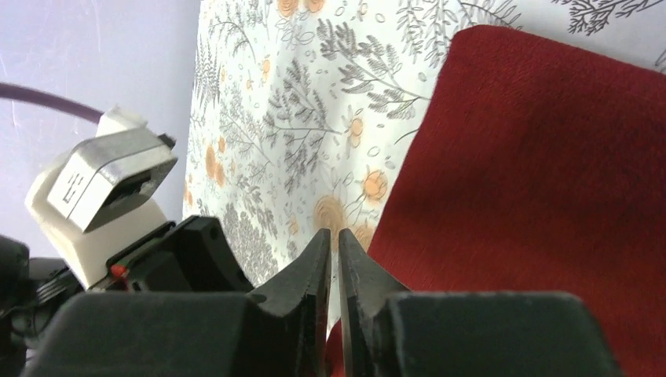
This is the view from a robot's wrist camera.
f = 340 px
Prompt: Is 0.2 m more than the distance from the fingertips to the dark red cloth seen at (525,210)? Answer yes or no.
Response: yes

